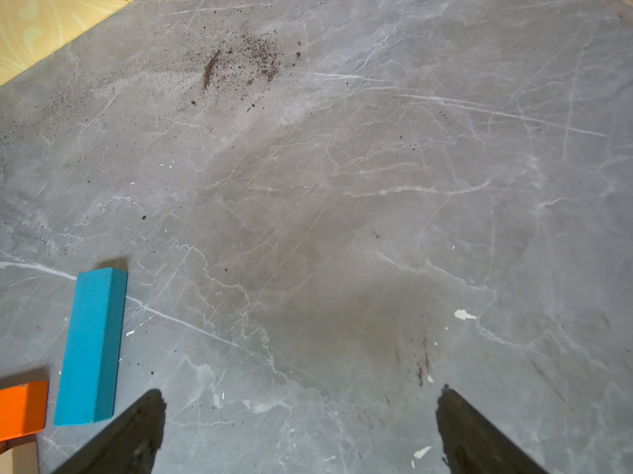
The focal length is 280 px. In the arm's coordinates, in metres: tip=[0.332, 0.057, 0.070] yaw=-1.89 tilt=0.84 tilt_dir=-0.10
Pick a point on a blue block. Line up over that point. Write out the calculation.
Blue block: at (92, 344)
Going straight down, the gripper lands at: (324, 386)
Offset right in the image: about -0.149 m
Offset up in the image: about 0.020 m
Image right, in the arm's axes = (cos(yaw), sin(yaw)) = (cos(-1.89), sin(-1.89)) = (-0.314, -0.949)
Image up, in the arm's axes = (-sin(yaw), cos(yaw)) = (0.949, -0.314)
Move = offset right * image right + offset up * image up = -0.149 * (-0.314, -0.949) + 0.020 * (0.949, -0.314) = (0.066, 0.135) m
New position = tip + move = (0.332, 0.057) + (0.066, 0.135) = (0.398, 0.192) m
Distance to move = sqrt(0.066^2 + 0.135^2) = 0.150 m
Lined up to begin with (within 0.02 m)? 0.150 >= 0.02, so no
